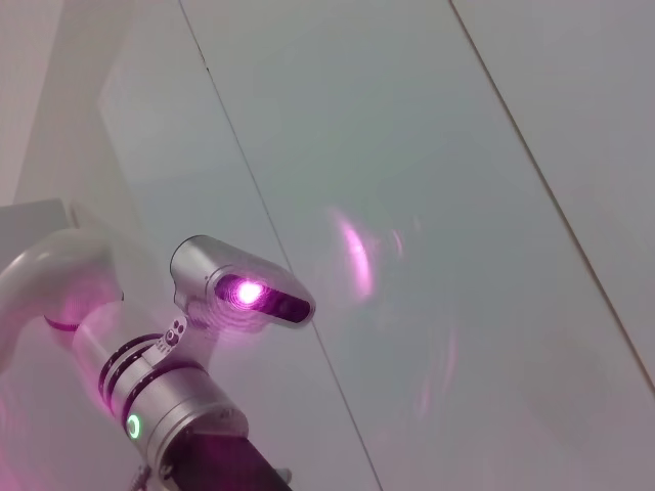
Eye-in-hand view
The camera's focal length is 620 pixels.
[INFO] closer to camera (pixel (606, 473) vs pixel (10, 229)): Pixel (606, 473)
[INFO] pixel (550, 120) camera distance: 19.6 in
[INFO] pixel (445, 225) → pixel (407, 406) length: 8.8 in
[INFO] farther item, pixel (445, 225) vs pixel (264, 48): Pixel (264, 48)
[INFO] pixel (10, 229) → pixel (264, 48) length: 38.4 in
